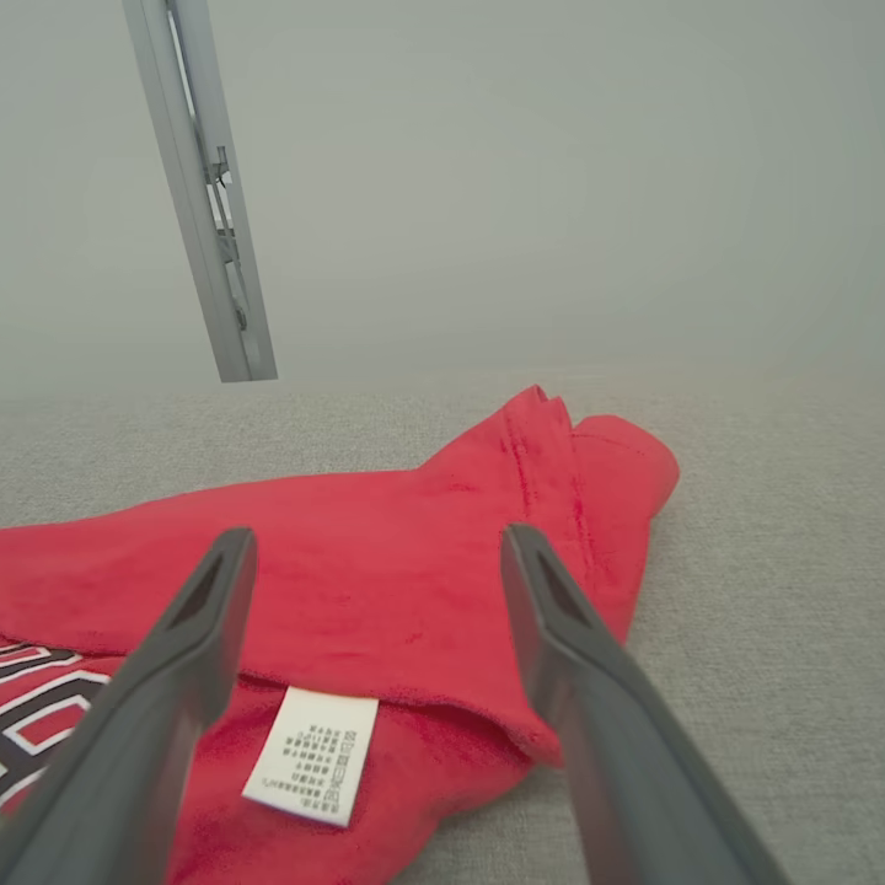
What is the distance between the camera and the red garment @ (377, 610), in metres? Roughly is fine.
0.18 metres

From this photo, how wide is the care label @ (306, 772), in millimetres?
24 millimetres

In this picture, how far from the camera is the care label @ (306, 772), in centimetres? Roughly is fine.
14 centimetres

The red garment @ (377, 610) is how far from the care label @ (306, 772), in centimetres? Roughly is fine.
5 centimetres

